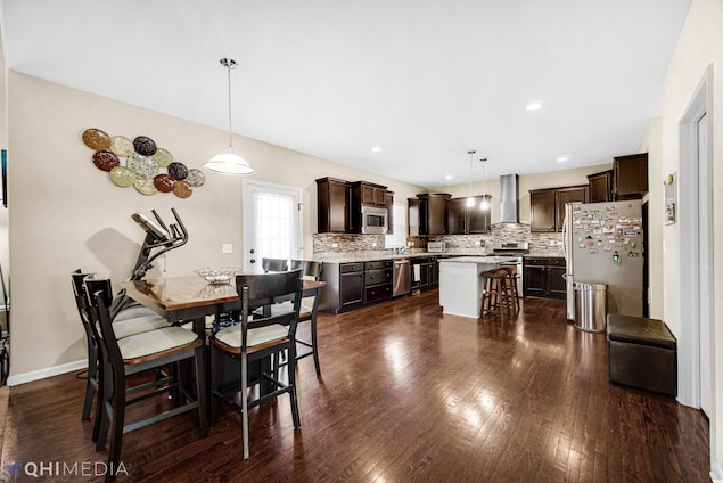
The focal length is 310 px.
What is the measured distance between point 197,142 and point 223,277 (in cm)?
227

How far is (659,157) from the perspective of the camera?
3437 millimetres

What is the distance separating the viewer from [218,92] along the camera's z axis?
3086 mm

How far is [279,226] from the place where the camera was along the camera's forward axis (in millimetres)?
4794

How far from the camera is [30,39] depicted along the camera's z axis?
2.26m

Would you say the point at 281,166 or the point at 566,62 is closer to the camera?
the point at 566,62

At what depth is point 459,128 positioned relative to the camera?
4.15 metres

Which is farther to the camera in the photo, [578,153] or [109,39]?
[578,153]

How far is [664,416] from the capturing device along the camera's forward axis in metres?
2.04

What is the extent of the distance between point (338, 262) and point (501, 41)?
3.53m

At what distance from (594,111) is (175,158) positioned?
16.5ft

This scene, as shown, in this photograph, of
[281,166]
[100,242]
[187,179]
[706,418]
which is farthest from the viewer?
[281,166]

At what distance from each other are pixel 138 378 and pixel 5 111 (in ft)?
8.21

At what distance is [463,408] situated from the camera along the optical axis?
216 cm

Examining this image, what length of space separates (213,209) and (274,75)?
198cm

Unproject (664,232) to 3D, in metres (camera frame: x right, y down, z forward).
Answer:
(2.65, -0.07, 2.68)

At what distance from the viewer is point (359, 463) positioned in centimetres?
163

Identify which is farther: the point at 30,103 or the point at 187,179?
the point at 187,179

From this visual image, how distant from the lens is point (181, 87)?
296cm

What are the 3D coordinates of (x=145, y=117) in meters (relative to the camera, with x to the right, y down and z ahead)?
(-2.40, -1.37, 3.38)

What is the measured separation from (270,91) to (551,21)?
2426 millimetres

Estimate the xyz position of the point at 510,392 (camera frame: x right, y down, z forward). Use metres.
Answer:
(1.16, 1.17, 2.37)

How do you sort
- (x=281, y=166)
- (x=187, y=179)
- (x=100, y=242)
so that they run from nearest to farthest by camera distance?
1. (x=100, y=242)
2. (x=187, y=179)
3. (x=281, y=166)
